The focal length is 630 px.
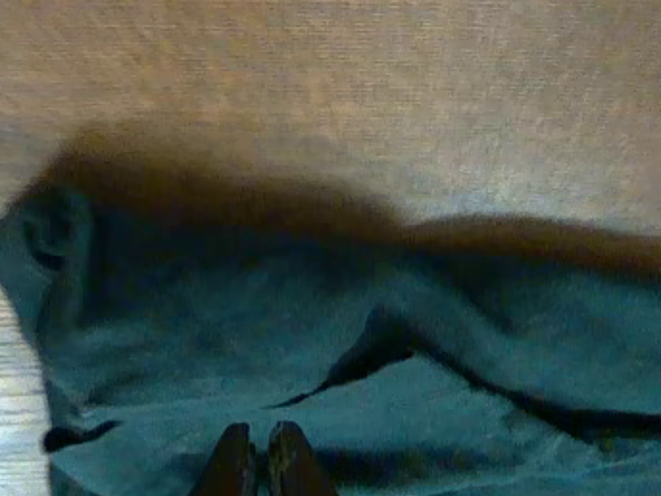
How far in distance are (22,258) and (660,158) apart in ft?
0.626

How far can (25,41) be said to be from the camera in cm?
15.8

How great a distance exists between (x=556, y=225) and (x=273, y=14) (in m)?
0.110

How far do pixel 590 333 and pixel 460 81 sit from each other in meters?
0.089

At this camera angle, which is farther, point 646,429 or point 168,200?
point 646,429

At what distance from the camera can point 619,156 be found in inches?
7.84

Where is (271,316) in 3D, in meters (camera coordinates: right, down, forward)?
(-0.016, 0.018, 0.162)

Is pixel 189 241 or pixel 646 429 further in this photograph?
pixel 646 429

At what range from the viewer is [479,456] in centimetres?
21.3

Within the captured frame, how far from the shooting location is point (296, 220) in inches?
7.52

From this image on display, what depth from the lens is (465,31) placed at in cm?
17.6

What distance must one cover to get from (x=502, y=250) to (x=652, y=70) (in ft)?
0.222

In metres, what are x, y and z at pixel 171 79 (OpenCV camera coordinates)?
(-0.044, -0.047, 0.168)

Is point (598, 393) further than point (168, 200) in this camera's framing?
Yes

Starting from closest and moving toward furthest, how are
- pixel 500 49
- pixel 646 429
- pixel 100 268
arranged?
pixel 100 268
pixel 500 49
pixel 646 429

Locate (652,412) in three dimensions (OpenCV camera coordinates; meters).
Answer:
(0.109, 0.056, 0.225)

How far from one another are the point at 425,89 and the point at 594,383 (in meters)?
0.110

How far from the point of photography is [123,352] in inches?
5.96

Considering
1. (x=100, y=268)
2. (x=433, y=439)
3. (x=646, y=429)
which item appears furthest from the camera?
(x=646, y=429)

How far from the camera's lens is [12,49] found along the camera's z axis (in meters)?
0.158

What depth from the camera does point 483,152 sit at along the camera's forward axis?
0.192m

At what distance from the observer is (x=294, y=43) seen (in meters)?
0.170

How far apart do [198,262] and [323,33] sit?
7.1 cm
